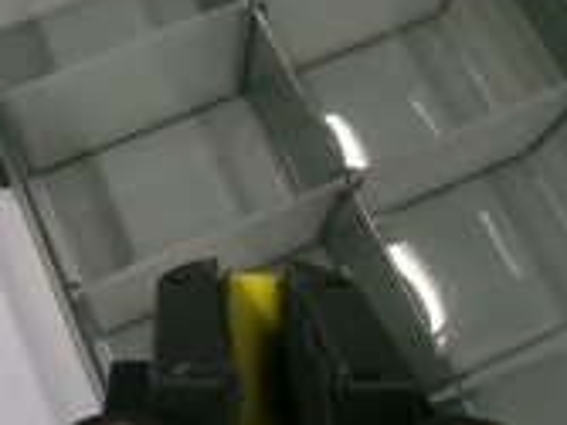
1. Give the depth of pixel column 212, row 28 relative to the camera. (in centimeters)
17.1 centimeters
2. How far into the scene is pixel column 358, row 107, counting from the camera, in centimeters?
21.2 centimeters
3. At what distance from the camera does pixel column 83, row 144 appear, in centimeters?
19.1 centimeters
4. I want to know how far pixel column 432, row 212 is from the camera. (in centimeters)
20.3 centimeters
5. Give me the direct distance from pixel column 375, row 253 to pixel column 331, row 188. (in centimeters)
1.6 centimeters
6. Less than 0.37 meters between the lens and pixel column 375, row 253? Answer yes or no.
yes
